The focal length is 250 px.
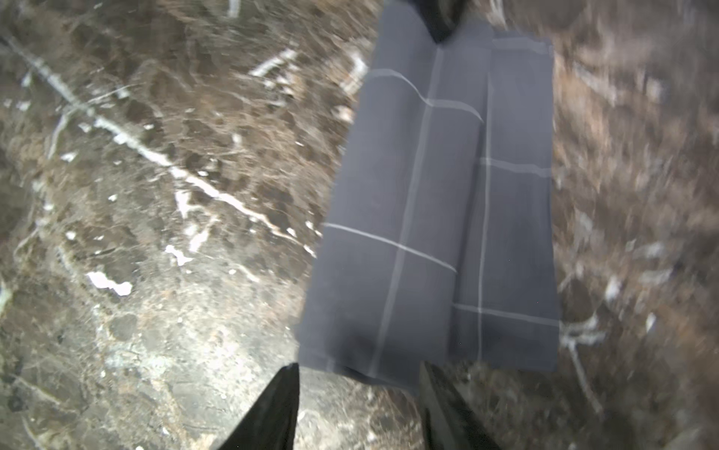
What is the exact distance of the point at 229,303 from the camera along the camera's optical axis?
16.5cm

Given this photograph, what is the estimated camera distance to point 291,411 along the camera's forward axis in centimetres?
8.5

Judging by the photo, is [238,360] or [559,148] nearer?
[238,360]

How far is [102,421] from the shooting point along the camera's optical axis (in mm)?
152

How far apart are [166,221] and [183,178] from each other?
0.099 feet

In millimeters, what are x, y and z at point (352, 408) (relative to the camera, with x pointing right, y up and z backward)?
(-2, -101, -153)

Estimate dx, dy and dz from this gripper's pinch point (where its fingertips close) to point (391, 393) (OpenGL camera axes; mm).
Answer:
(21, -43, -60)

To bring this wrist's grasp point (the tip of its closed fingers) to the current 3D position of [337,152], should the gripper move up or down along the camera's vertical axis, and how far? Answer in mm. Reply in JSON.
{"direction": "up", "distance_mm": 103}

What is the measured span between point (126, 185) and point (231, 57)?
0.387 ft

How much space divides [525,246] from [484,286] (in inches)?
1.62

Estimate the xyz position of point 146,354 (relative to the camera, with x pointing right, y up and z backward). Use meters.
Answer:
(-0.133, -0.074, -0.159)

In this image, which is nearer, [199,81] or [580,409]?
[580,409]

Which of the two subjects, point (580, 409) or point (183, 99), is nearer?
point (580, 409)

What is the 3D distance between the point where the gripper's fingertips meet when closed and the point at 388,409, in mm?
80

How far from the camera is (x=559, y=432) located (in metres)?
0.153

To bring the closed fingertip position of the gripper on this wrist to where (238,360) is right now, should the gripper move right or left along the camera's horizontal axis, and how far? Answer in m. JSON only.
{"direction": "left", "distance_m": 0.074}

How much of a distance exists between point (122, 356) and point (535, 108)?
330mm

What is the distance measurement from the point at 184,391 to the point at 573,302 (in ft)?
0.839

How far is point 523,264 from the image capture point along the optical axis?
172 mm

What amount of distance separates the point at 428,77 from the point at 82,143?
0.255 m

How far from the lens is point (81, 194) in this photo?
0.174 meters

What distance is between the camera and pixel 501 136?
187mm

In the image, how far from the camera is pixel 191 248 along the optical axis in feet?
0.559

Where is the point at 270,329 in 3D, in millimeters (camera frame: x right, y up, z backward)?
(-55, -60, -161)

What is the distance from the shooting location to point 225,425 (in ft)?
0.494
